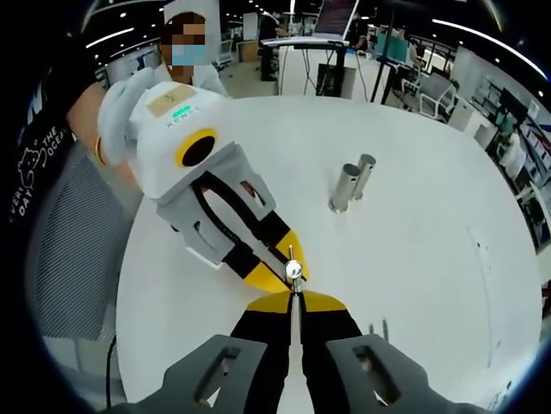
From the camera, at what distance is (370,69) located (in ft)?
4.29

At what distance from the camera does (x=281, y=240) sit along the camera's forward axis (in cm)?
14.5

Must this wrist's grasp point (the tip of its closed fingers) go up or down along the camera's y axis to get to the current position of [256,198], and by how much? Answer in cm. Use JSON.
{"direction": "up", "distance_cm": 7.1}

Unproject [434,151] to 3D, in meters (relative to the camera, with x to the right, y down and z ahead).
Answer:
(0.371, -0.149, 0.329)

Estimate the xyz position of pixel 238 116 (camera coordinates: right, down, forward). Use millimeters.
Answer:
(-109, -216, 367)

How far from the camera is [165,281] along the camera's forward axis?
0.17 m

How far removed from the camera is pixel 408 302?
156 mm

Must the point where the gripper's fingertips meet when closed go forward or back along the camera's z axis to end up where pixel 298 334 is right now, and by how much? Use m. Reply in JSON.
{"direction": "forward", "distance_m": 0.021}

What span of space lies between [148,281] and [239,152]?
19.0 centimetres

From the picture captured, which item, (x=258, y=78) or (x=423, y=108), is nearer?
(x=423, y=108)

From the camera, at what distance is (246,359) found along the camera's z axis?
0.04 meters

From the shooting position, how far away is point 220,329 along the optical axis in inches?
5.70

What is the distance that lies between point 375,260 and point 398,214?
3.25 inches

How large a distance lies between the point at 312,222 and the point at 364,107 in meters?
0.41

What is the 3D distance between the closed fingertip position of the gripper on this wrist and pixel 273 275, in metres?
0.02

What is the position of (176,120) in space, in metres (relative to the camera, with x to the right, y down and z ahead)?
(-0.049, -0.040, 0.064)

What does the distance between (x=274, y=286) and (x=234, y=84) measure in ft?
11.15

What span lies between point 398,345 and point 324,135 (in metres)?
0.35

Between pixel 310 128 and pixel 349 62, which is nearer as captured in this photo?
pixel 310 128

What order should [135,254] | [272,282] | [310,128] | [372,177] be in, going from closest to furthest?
[272,282], [135,254], [372,177], [310,128]

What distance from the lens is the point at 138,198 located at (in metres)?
0.24

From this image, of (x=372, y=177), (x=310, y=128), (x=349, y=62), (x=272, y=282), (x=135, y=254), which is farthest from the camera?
(x=349, y=62)

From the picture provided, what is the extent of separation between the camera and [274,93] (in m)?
2.24

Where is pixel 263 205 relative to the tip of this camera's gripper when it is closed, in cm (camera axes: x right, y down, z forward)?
(-2.3, -6.6, 2.2)

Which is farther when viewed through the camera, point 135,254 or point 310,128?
point 310,128

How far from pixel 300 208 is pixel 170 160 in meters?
0.17

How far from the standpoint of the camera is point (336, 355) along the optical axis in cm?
4.4
